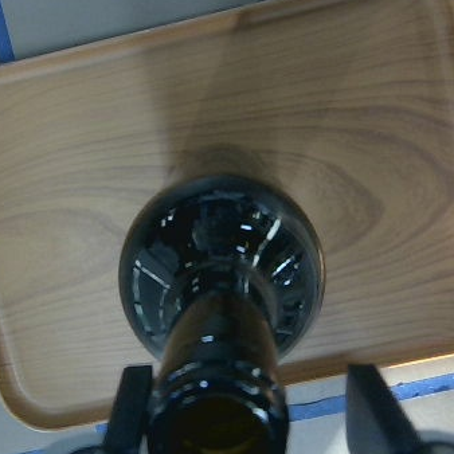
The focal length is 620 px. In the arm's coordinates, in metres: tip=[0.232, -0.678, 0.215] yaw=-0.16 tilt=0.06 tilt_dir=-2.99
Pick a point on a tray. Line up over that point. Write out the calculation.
Tray: at (78, 163)
Where the gripper would land: (243, 228)
Offset right in the image ≈ -0.098 m
Offset up in the image ≈ 0.040 m
Image right, in the arm's axes = (cos(yaw), sin(yaw)) = (cos(-0.16), sin(-0.16)) = (0.987, -0.159)
Image up, in the arm's axes = (-sin(yaw), cos(yaw)) = (0.159, 0.987)
Move = offset right × image right + offset up × image up = -0.098 × (0.987, -0.159) + 0.040 × (0.159, 0.987) = (-0.090, 0.055) m
Target = tip + move = (0.232, -0.678) + (-0.090, 0.055) = (0.142, -0.623) m
Distance to move = √((-0.090)² + 0.055²) = 0.105 m
Lined up to begin with (within 0.02 m)? 0.105 ≥ 0.02, so no
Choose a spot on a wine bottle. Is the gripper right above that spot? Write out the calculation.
Wine bottle: at (219, 270)
Where the gripper would land: (243, 228)
Offset right in the image ≈ -0.008 m
Offset up in the image ≈ 0.028 m (measured parallel to the ground, though from here the point appears below the landing spot)
Image right, in the arm's axes = (cos(yaw), sin(yaw)) = (cos(-0.16), sin(-0.16)) = (0.987, -0.159)
Image up, in the arm's axes = (-sin(yaw), cos(yaw)) = (0.159, 0.987)
Move = offset right × image right + offset up × image up = -0.008 × (0.987, -0.159) + 0.028 × (0.159, 0.987) = (-0.003, 0.029) m
Target = tip + move = (0.232, -0.678) + (-0.003, 0.029) = (0.229, -0.649) m
Distance to move = √((-0.003)² + 0.029²) = 0.029 m
Lined up (within 0.02 m)? 0.029 ≥ 0.02, so no
